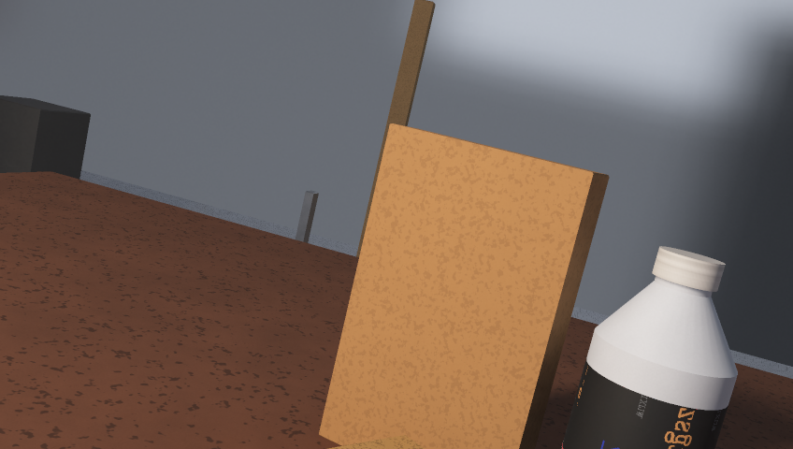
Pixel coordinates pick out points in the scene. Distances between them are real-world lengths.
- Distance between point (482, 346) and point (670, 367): 9.3 centimetres
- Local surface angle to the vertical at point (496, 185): 0°
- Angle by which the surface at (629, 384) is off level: 89°
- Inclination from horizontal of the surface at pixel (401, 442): 0°
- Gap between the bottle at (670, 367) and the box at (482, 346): 1.6 centimetres
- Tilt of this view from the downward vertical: 82°
